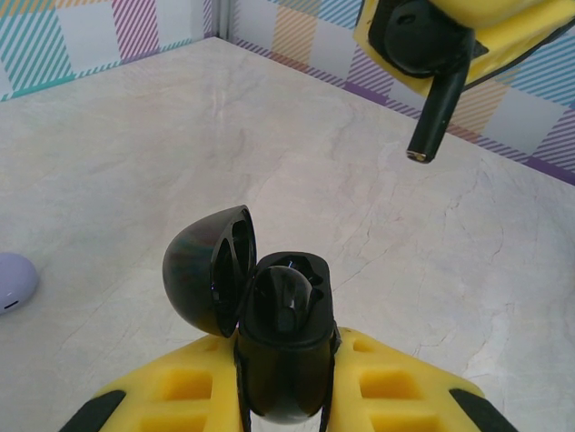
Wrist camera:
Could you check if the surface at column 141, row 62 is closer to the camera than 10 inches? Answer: No.
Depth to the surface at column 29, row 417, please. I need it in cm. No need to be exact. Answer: Approx. 21 centimeters.
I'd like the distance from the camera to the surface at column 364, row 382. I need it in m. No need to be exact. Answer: Approx. 0.07 meters.
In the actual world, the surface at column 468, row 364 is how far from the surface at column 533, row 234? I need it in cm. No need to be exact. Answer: Approx. 23 centimeters.
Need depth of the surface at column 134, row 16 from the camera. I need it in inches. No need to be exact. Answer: Approx. 23 inches.
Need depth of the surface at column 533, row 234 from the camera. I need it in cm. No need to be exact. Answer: Approx. 43 centimeters.
